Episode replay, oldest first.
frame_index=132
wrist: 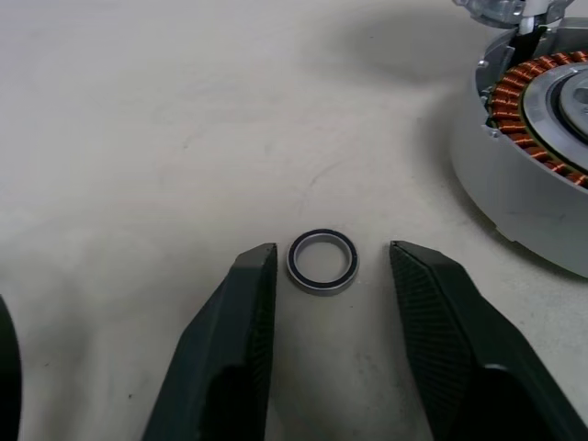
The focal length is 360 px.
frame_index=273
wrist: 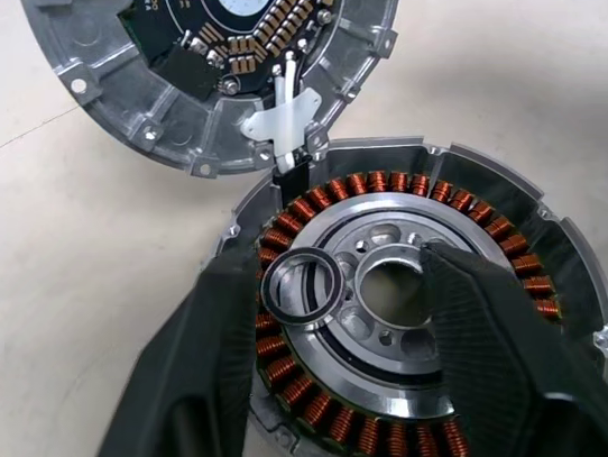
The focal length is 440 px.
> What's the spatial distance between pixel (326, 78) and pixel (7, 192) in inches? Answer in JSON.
{"result_in": 4.8}
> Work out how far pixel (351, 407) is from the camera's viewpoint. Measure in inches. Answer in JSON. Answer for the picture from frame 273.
{"result_in": 3.6}
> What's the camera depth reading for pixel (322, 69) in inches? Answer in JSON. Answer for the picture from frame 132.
{"result_in": 6.3}
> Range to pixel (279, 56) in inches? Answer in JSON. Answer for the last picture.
{"result_in": 4.1}
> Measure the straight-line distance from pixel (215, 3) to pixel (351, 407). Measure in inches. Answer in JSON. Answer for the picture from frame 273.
{"result_in": 3.5}
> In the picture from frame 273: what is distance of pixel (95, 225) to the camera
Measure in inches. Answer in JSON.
{"result_in": 5.6}
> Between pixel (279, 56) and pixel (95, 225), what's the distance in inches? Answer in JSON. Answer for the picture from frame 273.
{"result_in": 3.3}
